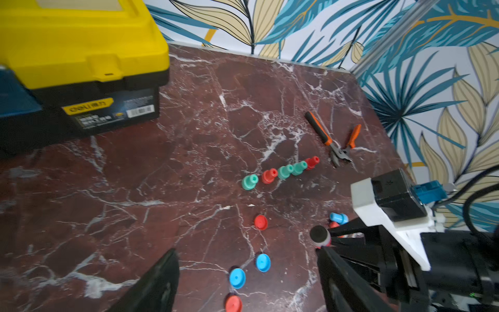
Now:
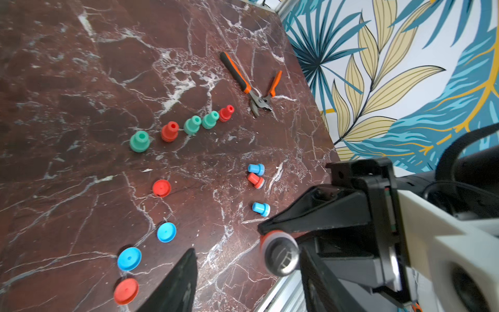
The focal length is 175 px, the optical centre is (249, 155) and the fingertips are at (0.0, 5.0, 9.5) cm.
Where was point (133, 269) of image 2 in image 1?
[239, 288]
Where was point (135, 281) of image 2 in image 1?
[239, 300]
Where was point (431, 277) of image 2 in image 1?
out of view
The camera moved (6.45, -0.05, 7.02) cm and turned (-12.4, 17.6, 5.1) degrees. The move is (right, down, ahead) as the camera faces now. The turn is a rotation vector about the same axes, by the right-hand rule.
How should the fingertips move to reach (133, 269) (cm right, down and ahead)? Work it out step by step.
In image 1: (239, 288)
Lens distortion: small
Corrected for the turn = (239, 288) rotated by (12.4, -17.6, -5.1) degrees = (197, 244)
Disparity in x = 197 - 133 = 64 px
Pixels from centre = 197 - 249 = -52 px
Depth = (focal length * move right - pixels from centre * move ahead) / disparity = (175 * 6.45 - (-52) * 7.02) / 64 = (1128.75 - (-365.04)) / 64 = 1493.79 / 64 = 23.3 cm
Right of the camera: about -15.4 cm
Down from the camera: about 14.2 cm
From the fingertips = (right, down, depth) - fingertips = (-15.4, 14.2, 23.3) - (0.0, 5.0, 9.5) = (-15.4, 9.2, 13.8) cm
Between the fingers? no
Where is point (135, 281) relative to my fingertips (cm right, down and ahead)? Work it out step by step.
In image 1: (239, 300)
Lens distortion: small
Corrected for the turn = (239, 300) rotated by (12.4, -17.6, -5.1) degrees = (198, 253)
Disparity in x = 198 - 135 = 63 px
Pixels from centre = 198 - 249 = -51 px
Depth = (focal length * move right - pixels from centre * move ahead) / disparity = (175 * 6.45 - (-51) * 7.02) / 63 = (1128.75 - (-358.02)) / 63 = 1486.77 / 63 = 23.6 cm
Right of the camera: about -15.4 cm
Down from the camera: about 16.0 cm
From the fingertips = (right, down, depth) - fingertips = (-15.4, 16.0, 23.6) - (0.0, 5.0, 9.5) = (-15.4, 11.0, 14.1) cm
Between the fingers? no
